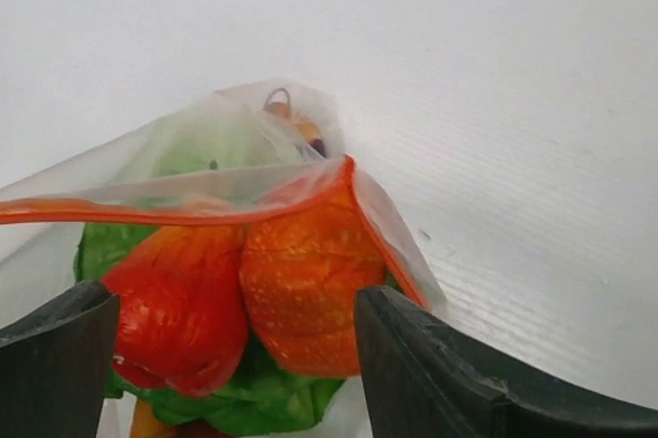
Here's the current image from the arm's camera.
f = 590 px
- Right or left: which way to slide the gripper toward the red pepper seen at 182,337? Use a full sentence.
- To reach the red pepper seen at 182,337, the hand has to go left.
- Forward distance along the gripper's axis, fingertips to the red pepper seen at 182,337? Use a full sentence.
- Moving straight along its axis, the tool tip reaches the level of the red pepper seen at 182,337 after 0.9 centimetres.
